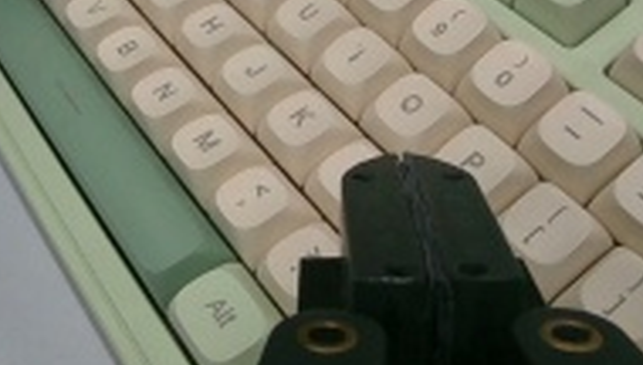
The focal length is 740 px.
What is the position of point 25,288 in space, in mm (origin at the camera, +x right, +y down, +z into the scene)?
(-71, 25, 178)

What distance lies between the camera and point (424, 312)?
7.6 cm

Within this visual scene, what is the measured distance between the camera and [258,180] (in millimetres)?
149

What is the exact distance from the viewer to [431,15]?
0.159 m

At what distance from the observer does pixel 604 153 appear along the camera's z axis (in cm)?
13.3

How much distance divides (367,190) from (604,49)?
8.3 cm

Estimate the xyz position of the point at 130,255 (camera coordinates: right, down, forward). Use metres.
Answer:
(-0.038, 0.014, 0.148)

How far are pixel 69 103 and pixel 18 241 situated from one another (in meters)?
0.041

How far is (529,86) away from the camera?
0.144m

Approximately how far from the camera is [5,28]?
191 millimetres

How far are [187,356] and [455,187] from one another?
0.217 feet

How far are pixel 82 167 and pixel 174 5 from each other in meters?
0.047

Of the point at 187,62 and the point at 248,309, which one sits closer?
the point at 248,309

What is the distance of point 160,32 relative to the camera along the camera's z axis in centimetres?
18.5

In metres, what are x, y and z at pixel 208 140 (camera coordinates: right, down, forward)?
(-0.024, -0.009, 0.156)

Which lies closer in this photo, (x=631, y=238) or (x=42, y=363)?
(x=631, y=238)

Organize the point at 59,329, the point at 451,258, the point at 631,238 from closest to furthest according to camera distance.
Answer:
1. the point at 451,258
2. the point at 631,238
3. the point at 59,329

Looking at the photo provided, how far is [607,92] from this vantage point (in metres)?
0.147

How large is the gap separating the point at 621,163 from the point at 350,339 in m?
0.086

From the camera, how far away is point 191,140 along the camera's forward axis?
157 millimetres

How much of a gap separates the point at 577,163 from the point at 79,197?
0.338 ft

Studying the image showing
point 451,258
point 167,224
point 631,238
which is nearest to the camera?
point 451,258

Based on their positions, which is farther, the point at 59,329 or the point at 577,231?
the point at 59,329
